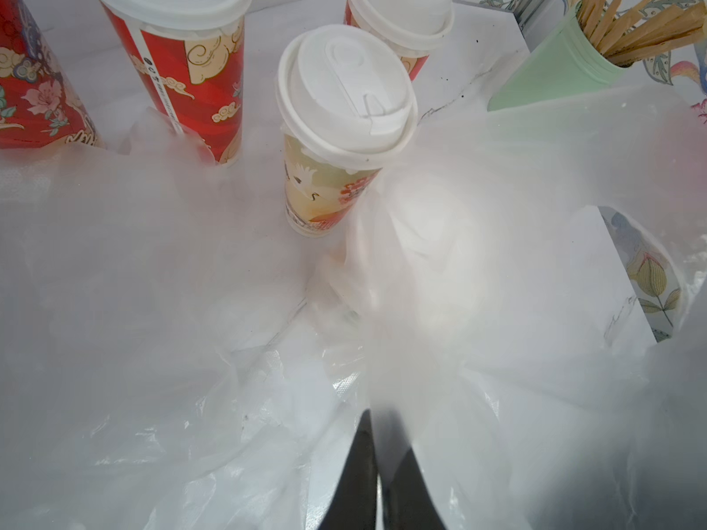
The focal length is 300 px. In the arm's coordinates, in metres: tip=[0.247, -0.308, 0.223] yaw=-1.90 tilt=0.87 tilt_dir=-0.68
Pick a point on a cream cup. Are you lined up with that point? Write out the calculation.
Cream cup: at (345, 91)
Where the gripper would land if it went straight down: (299, 387)
Offset right in the picture ~ -0.011 m (as if seen from straight overhead; perspective puts the point's pixel right of the landing spot)
Offset up in the picture ~ 0.155 m
Picture right, in the arm's axes = (cos(yaw), sin(yaw)) = (cos(-1.90), sin(-1.90)) = (-0.323, -0.946)
Picture up, in the arm's axes = (-sin(yaw), cos(yaw)) = (0.946, -0.323)
Move = offset right * picture right + offset up * picture up = -0.011 * (-0.323, -0.946) + 0.155 * (0.946, -0.323) = (0.150, -0.040) m
Target = tip + move = (0.247, -0.308) + (0.150, -0.040) = (0.397, -0.348) m
Length of the move = sqrt(0.150**2 + (-0.040)**2) = 0.155 m
Lined up (within 0.02 m)? 0.155 >= 0.02, so no
